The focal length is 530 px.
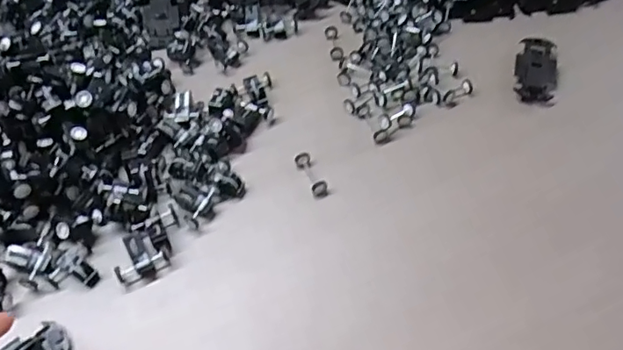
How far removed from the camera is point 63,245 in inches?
13.02

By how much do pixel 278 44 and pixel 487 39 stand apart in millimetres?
169

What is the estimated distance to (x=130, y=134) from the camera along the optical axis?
36.9 centimetres

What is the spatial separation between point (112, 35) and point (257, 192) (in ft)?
0.624

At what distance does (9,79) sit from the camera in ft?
1.169

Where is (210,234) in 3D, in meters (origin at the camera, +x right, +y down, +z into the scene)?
(-0.064, 0.038, 0.338)

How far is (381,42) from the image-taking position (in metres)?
0.407

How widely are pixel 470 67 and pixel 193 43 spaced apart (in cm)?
22.1

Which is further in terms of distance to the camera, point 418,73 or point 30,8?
point 30,8

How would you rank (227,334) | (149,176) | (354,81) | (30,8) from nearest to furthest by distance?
(227,334) → (149,176) → (354,81) → (30,8)

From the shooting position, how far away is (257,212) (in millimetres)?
345

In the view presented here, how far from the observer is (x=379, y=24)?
41.8 cm

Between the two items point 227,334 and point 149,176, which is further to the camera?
point 149,176

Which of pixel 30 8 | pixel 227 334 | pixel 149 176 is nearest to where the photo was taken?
pixel 227 334

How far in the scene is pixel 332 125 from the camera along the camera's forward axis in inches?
15.07

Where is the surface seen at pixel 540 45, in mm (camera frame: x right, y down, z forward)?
(178, -101, 411)

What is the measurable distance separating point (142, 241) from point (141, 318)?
0.155ft

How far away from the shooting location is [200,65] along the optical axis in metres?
0.429

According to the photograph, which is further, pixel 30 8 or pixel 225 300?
pixel 30 8

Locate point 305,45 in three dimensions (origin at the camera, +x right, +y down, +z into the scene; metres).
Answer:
(-0.005, -0.107, 0.434)

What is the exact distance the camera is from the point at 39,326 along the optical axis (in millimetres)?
301

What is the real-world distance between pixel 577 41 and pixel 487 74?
0.082 m
